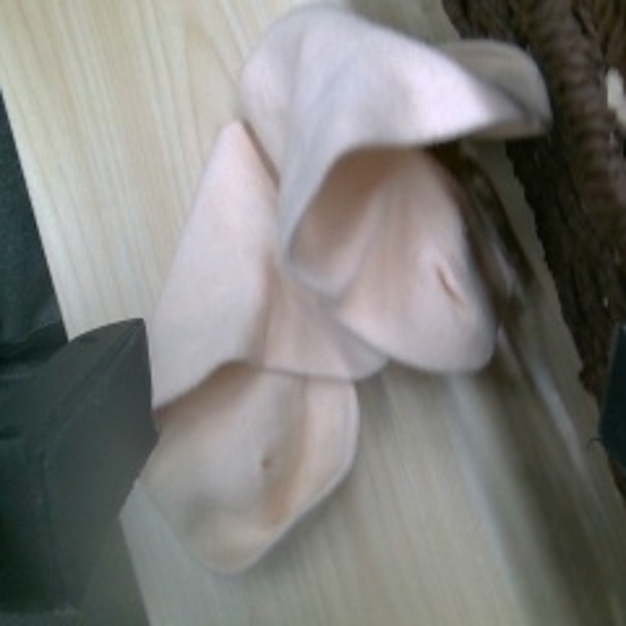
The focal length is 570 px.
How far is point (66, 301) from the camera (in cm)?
18.8
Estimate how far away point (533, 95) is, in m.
0.12
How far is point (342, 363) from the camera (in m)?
0.18
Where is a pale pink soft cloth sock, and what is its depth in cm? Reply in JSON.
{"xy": [324, 280], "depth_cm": 15.3}
